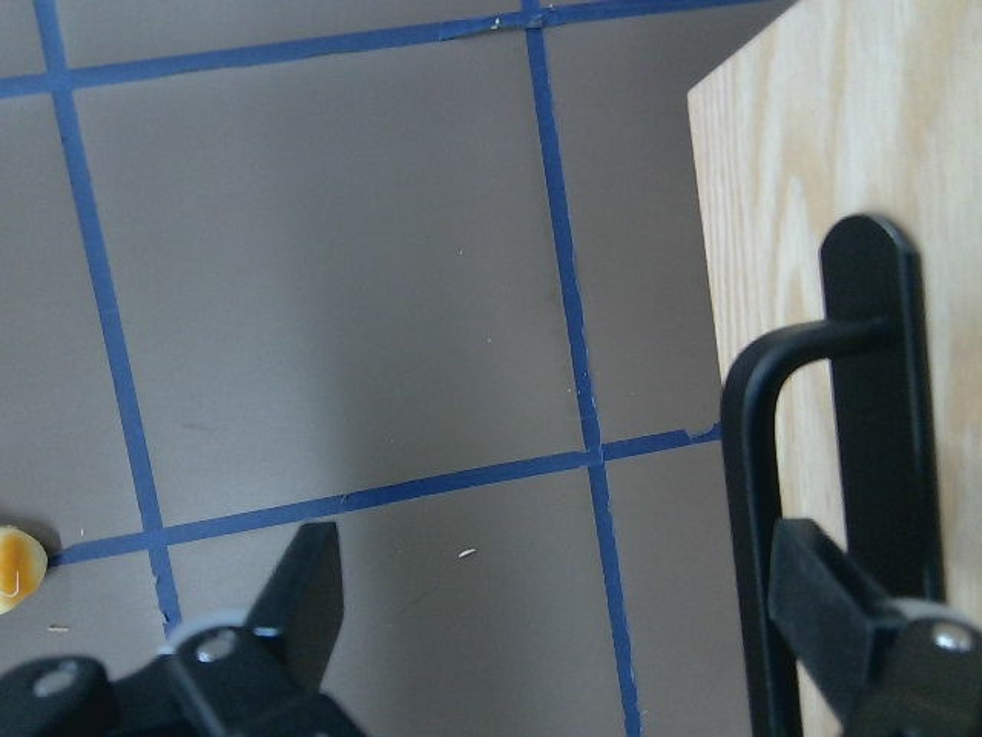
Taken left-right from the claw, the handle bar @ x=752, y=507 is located 1.7 in to the right.
